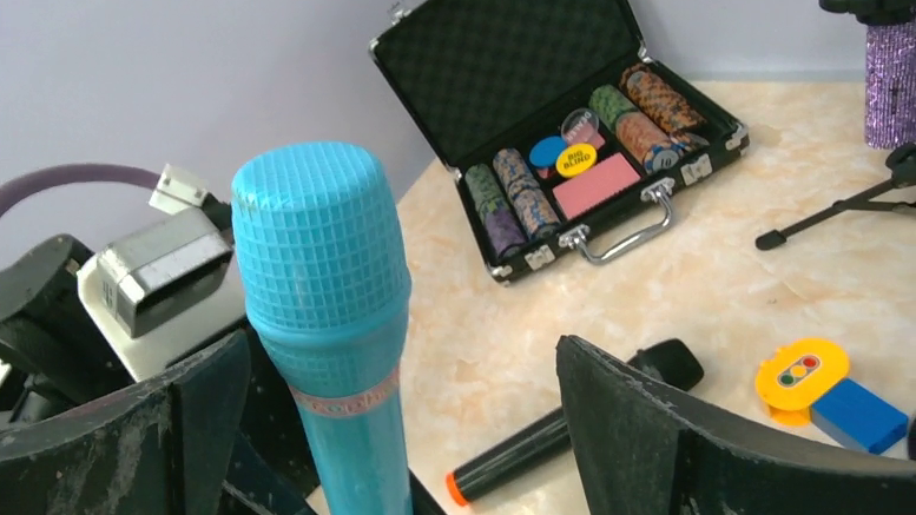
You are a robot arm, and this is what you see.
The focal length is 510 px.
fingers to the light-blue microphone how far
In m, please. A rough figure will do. 0.04 meters
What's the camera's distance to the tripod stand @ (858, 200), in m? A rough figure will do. 0.40 meters
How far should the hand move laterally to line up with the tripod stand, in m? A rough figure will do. right by 0.36 meters
